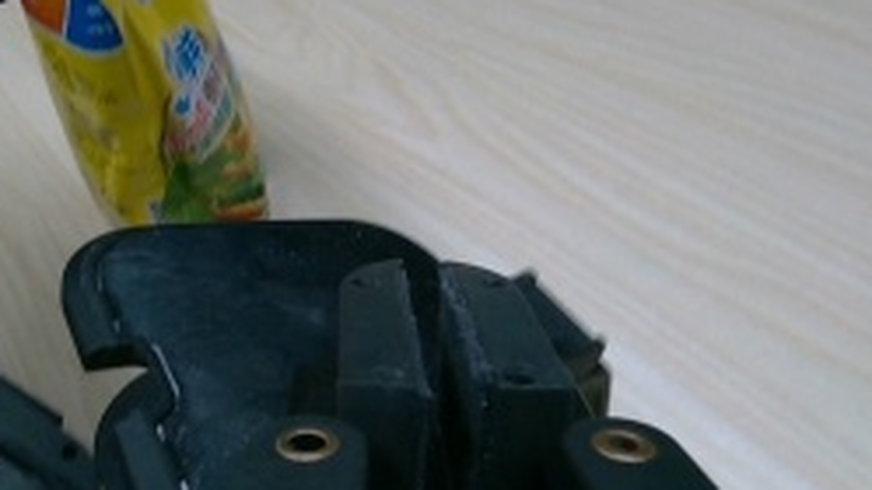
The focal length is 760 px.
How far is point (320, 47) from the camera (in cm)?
38.9
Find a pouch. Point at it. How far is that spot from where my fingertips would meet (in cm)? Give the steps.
Where the fingertips would meet: pixel (416, 320), depth ≈ 11.2 cm
Pouch: pixel (145, 68), depth ≈ 21.0 cm
Ahead = object depth - fingertip depth = 21.0 - 11.2 = 9.8 cm
Right of the fingertips ≈ -6.7 cm
Down from the fingertips ≈ -6.4 cm
Total distance = sqrt(ahead^2 + right^2 + down^2) = sqrt(9.8^2 + (-6.7)^2 + (-6.4)^2) = 13.5 cm
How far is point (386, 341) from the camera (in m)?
0.085
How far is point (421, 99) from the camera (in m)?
0.349
